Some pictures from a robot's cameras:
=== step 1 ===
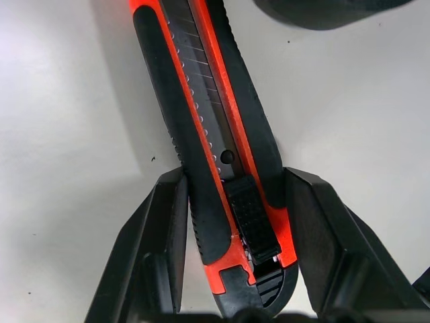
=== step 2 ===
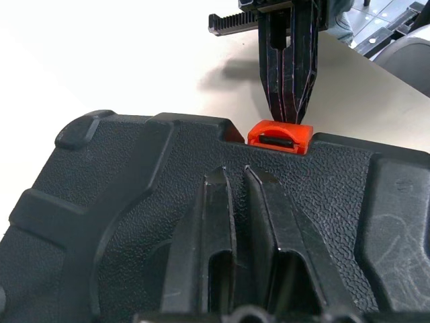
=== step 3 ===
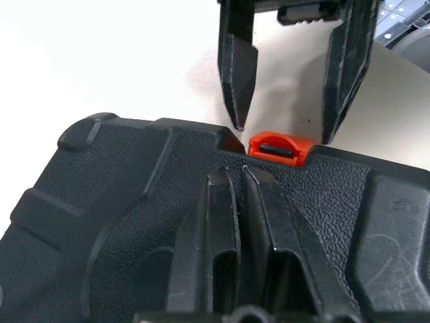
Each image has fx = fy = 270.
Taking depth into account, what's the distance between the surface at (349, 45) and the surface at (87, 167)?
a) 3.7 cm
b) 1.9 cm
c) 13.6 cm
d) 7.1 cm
c)
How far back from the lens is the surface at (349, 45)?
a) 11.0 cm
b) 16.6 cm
a)
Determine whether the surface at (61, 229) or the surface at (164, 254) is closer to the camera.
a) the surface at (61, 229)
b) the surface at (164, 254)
b)
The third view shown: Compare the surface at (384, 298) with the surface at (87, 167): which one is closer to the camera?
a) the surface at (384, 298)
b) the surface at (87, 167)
a)
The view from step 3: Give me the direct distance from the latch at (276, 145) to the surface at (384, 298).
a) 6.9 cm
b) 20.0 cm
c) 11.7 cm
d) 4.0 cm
a)
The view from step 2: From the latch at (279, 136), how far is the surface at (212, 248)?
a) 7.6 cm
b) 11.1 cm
a)
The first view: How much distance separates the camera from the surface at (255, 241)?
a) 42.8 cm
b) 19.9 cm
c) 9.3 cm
c)
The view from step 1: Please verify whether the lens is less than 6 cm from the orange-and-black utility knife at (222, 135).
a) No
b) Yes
a)
